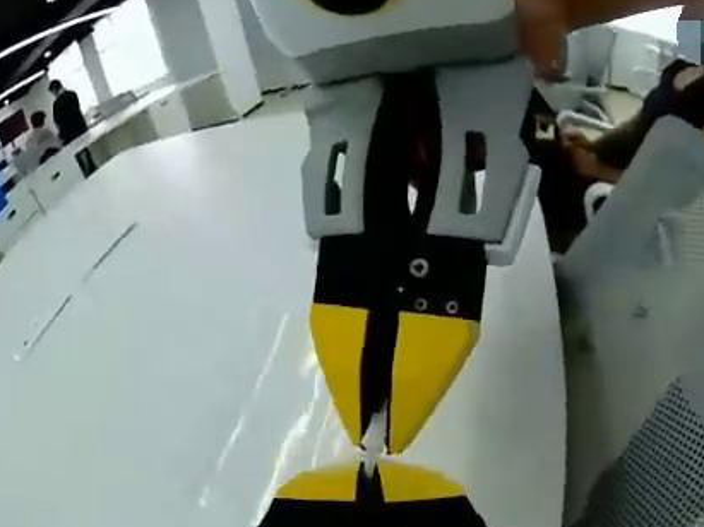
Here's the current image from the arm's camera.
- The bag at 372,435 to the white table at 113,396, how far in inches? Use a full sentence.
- In the real scene, the bag at 372,435 and the white table at 113,396 are separated by 10.6 inches, point to point.
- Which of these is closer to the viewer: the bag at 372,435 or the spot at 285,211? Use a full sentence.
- The nearer to the camera, of the bag at 372,435 and the spot at 285,211, is the bag at 372,435.
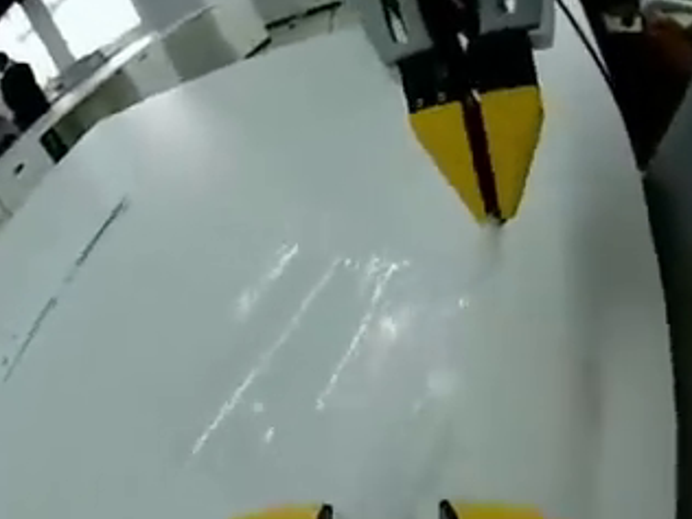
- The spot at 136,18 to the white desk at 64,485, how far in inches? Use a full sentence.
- In the real scene, the spot at 136,18 and the white desk at 64,485 are separated by 207.4 inches, point to point.
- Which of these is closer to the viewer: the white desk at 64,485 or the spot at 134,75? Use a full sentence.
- The nearer to the camera, of the white desk at 64,485 and the spot at 134,75, is the white desk at 64,485.
